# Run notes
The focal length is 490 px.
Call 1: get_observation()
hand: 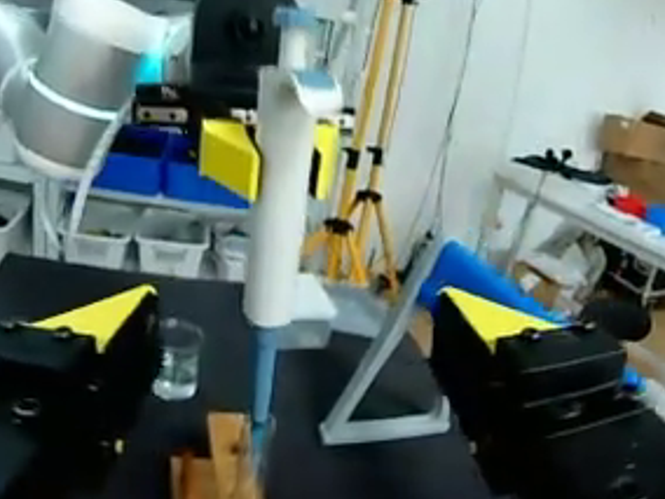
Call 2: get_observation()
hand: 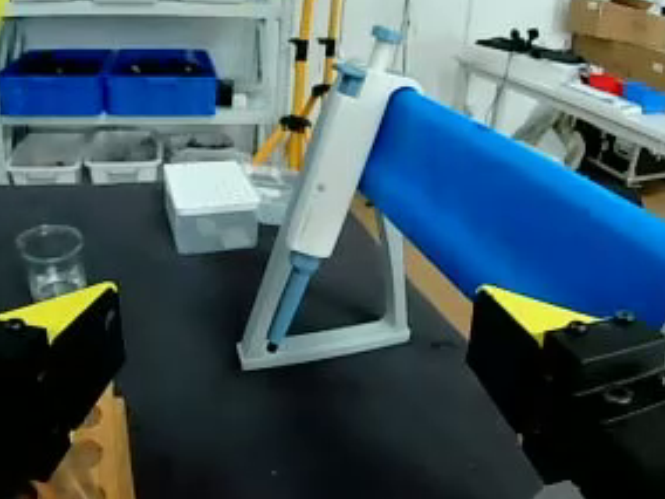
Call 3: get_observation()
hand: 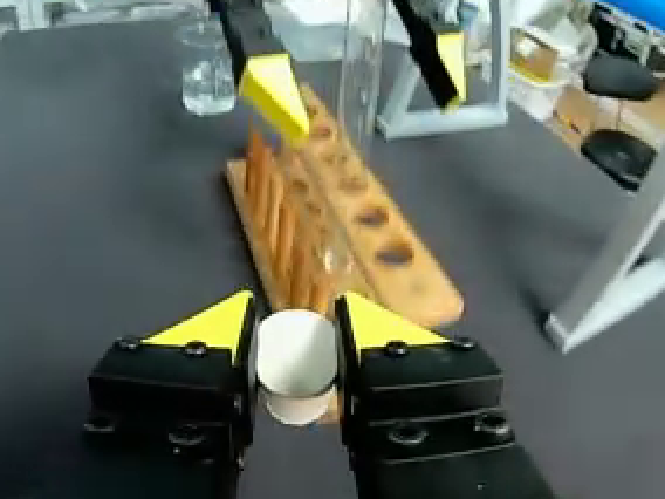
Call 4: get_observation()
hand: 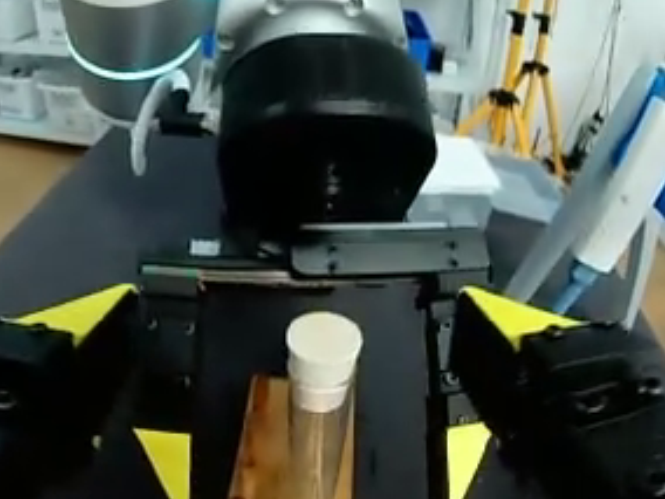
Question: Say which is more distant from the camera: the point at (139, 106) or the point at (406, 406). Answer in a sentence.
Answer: The point at (406, 406) is the farther one.

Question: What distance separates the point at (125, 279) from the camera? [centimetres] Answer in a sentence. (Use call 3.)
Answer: The camera is 32.7 centimetres from the point at (125, 279).

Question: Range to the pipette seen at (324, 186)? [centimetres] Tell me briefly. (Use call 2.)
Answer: 29.0 centimetres, roughly.

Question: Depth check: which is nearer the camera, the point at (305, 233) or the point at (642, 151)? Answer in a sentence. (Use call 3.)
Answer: It looks like the point at (305, 233) is nearer.

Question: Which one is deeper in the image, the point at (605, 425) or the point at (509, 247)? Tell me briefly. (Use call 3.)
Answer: Probably the point at (509, 247).

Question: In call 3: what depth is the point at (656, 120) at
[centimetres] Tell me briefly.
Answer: About 247.9 centimetres from the camera.

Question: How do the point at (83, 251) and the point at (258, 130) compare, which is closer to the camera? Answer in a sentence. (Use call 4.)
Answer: It looks like the point at (258, 130) is nearer.

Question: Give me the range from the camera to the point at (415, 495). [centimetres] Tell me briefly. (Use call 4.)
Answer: Around 31.5 centimetres.

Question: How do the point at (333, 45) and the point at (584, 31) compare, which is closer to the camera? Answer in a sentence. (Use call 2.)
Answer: The point at (333, 45) is closer.

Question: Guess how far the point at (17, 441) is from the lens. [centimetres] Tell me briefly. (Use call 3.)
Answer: Estimated at 22.4 centimetres.

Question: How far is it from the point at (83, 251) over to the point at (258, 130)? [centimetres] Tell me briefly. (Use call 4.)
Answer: Around 42.4 centimetres.

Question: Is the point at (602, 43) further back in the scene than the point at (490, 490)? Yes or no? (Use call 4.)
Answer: yes

